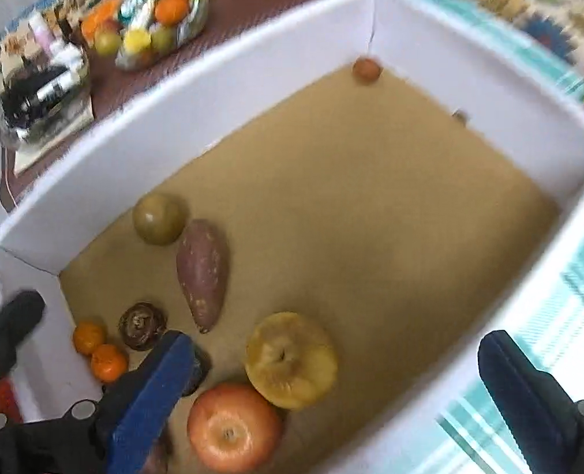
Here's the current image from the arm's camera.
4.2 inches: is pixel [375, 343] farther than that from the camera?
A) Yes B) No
A
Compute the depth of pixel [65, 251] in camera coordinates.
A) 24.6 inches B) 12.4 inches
B
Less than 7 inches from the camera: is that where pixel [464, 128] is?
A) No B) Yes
A
